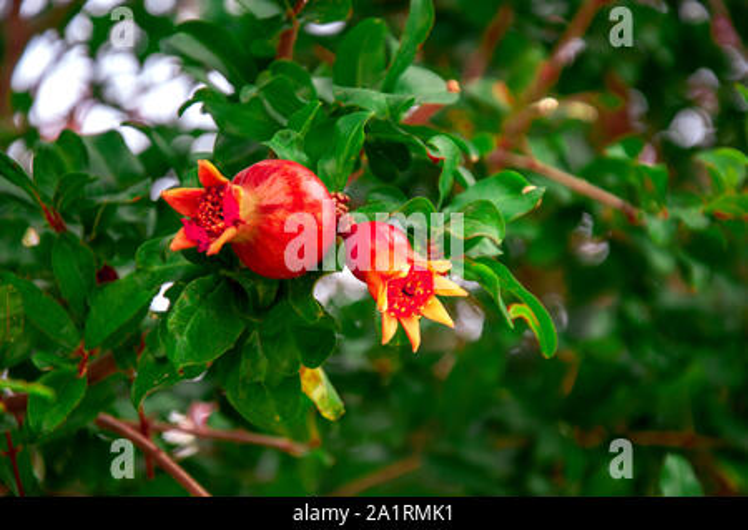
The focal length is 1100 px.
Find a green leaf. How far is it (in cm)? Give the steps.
Position in the image: (526, 308)
Opposite edges: (486, 258), (556, 348)
Span in pixels = √((556 - 486)² + (348 - 258)²) = 114 px
True span ≈ 4.3 cm
Depth = focal length × true span / span in pixels = 1100 × 4.3 / 114 = 41.5 cm
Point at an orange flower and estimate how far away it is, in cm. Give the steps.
Position in the image: (399, 279)
Opposite edges: (356, 225), (449, 326)
Span in pixels = √((449 - 356)² + (326 - 225)²) = 137 px
True span ≈ 4.8 cm
Depth = focal length × true span / span in pixels = 1100 × 4.8 / 137 = 38.5 cm
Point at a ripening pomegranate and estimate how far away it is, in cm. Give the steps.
Position in the image: (258, 216)
Opposite edges: (167, 201), (334, 225)
Span in pixels = √((334 - 167)² + (225 - 201)²) = 169 px
True span ≈ 5.9 cm
Depth = focal length × true span / span in pixels = 1100 × 5.9 / 169 = 38.4 cm
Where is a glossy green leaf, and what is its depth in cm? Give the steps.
Position in the image: (502, 195)
Opposite edges: (454, 196), (542, 195)
Span in pixels = √((542 - 454)² + (196 - 195)²) = 88 px
True span ≈ 3.5 cm
Depth = focal length × true span / span in pixels = 1100 × 3.5 / 88 = 43.8 cm
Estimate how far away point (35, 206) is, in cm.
48.9
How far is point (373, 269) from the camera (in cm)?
38.0
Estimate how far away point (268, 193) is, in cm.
38.2
